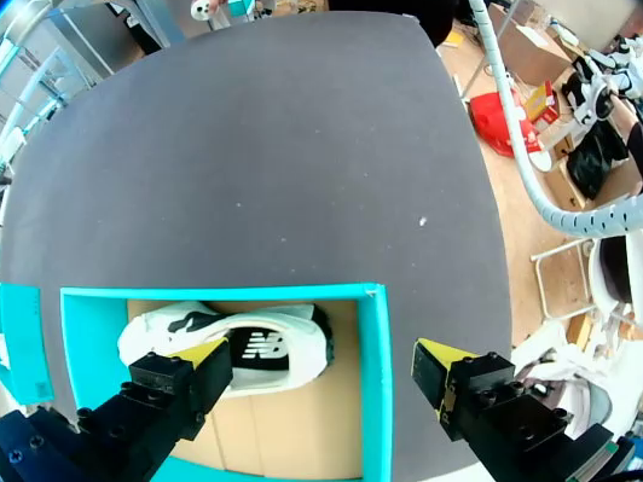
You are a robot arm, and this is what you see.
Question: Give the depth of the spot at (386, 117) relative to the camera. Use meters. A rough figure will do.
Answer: ~0.37 metres

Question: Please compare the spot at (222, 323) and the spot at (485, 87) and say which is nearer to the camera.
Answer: the spot at (222, 323)

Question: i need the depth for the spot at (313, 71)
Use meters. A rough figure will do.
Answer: ~0.39 metres

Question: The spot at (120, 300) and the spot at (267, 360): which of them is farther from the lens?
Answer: the spot at (120, 300)

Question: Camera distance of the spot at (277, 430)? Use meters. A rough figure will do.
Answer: ~0.28 metres

